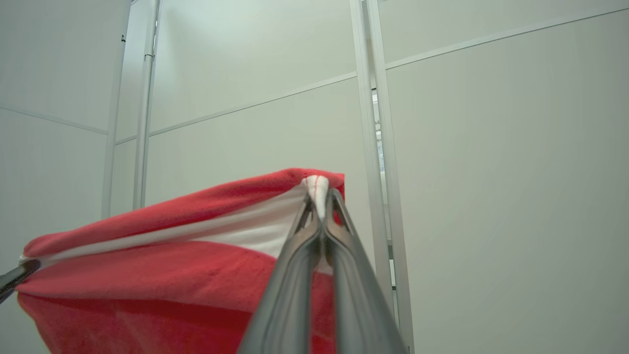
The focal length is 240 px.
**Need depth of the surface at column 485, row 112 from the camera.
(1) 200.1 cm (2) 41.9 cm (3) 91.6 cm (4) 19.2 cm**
2

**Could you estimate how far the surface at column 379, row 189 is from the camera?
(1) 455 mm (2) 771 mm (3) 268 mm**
1

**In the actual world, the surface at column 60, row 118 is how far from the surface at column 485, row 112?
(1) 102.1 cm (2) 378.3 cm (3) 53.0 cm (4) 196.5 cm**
1

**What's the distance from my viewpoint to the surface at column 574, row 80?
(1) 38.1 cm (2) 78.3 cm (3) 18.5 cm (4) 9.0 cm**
1

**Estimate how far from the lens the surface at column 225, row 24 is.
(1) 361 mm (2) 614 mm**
2

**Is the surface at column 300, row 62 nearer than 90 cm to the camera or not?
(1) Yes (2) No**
1

